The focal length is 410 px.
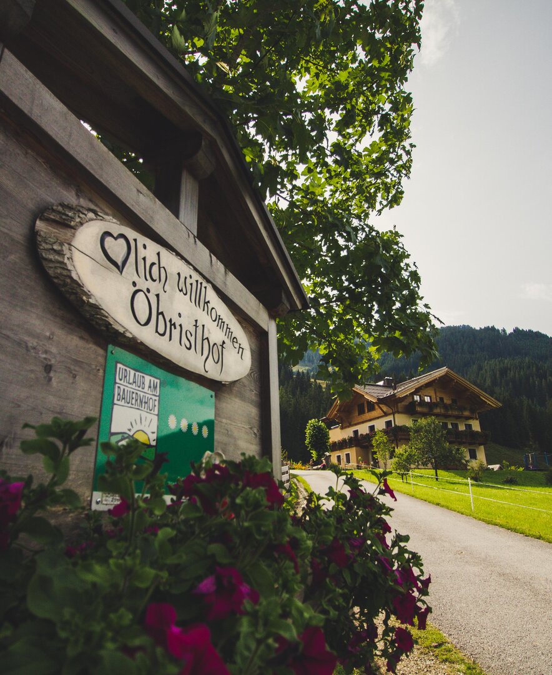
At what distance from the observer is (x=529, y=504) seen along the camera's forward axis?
1363 cm

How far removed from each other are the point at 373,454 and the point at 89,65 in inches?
1434

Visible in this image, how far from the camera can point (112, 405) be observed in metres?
1.91

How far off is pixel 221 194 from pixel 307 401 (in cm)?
7301

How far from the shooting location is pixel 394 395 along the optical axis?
112ft

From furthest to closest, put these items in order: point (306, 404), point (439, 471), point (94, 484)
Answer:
point (306, 404)
point (439, 471)
point (94, 484)

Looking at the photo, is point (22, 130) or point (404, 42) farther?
point (404, 42)

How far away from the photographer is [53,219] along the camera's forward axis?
1651 mm

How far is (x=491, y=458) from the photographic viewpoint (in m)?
60.4

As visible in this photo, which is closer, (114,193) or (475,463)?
(114,193)

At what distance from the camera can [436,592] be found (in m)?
5.71

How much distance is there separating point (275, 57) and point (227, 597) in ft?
21.4

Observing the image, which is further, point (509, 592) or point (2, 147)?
point (509, 592)

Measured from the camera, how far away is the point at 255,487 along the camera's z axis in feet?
3.67

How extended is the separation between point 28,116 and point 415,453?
1002 inches

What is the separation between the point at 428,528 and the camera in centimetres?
983

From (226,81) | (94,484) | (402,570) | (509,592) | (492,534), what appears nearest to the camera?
(94,484)

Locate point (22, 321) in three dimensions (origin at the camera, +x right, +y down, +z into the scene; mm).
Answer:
(-956, -60, 1526)

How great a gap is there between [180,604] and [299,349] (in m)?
6.09

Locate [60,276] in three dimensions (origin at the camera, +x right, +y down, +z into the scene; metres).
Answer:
(-0.87, -0.25, 1.64)

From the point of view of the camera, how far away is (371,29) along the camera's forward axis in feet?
17.3

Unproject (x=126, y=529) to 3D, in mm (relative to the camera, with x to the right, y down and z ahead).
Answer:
(-348, 445, 942)

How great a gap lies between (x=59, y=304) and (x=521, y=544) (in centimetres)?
999
